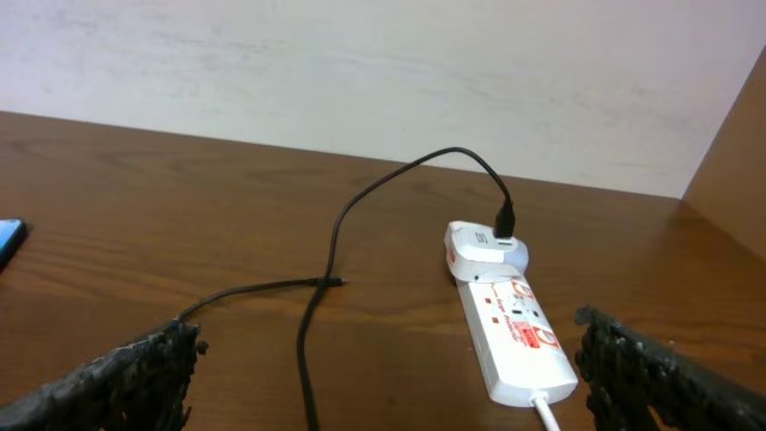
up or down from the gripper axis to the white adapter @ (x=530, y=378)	down
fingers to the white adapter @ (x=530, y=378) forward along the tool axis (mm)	121
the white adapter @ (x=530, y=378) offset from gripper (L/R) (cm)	right: 10.2
